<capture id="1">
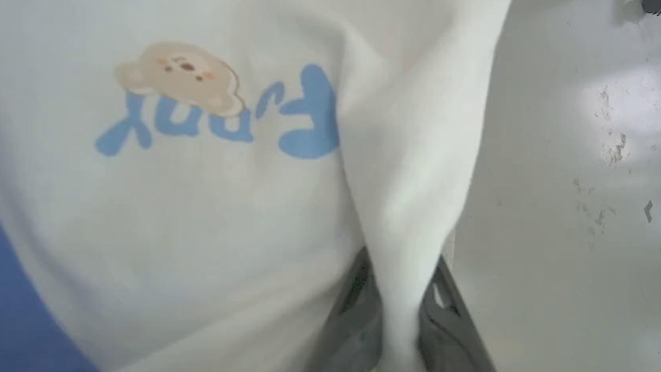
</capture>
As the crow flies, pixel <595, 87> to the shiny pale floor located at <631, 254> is 426 mm.
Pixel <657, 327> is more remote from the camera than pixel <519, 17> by 155 mm.
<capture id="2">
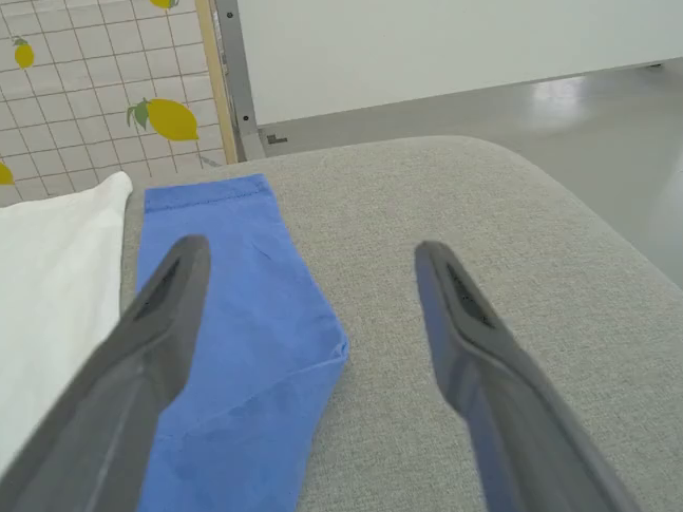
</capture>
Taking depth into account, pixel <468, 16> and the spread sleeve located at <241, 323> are 1042 mm apart.
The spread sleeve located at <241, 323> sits 303 mm from the camera.
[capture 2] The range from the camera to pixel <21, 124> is 845 mm.
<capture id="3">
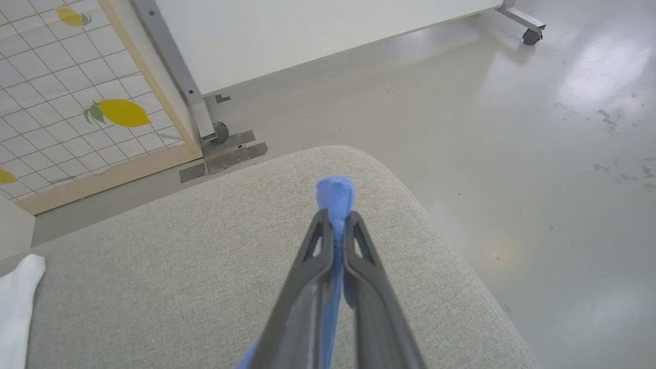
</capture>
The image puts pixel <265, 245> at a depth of 282 mm.
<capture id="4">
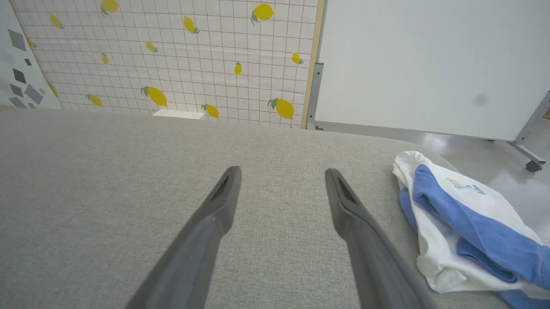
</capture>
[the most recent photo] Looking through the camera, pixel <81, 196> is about 257 mm away.
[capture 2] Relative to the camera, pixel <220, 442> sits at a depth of 235 mm.
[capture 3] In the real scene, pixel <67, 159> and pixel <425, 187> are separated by 881 mm, point to point.
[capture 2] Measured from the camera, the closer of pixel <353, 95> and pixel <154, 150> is pixel <154, 150>.
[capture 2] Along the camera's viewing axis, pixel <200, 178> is 453 mm out.
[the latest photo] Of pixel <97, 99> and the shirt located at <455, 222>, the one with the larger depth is pixel <97, 99>.
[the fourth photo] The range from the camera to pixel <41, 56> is 919 mm.
